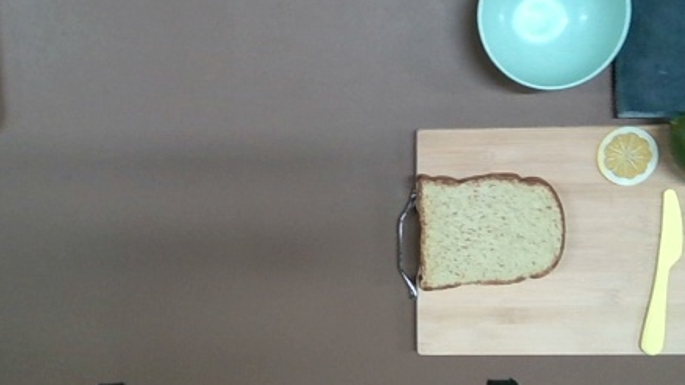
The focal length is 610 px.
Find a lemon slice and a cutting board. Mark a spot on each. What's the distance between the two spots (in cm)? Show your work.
Lemon slice: pixel (629, 151), depth ≈ 58.8 cm
Cutting board: pixel (584, 309), depth ≈ 61.8 cm
Gap across the image ≈ 16.4 cm
Depth gap = 61.8 - 58.8 = 3.0 cm
Straight-line distance = √(gap across the image² + depth gap²) = √(16.4² + 3.0²) = 16.7 cm
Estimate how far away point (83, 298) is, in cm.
64.9
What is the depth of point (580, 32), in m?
0.56
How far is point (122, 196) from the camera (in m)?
0.63
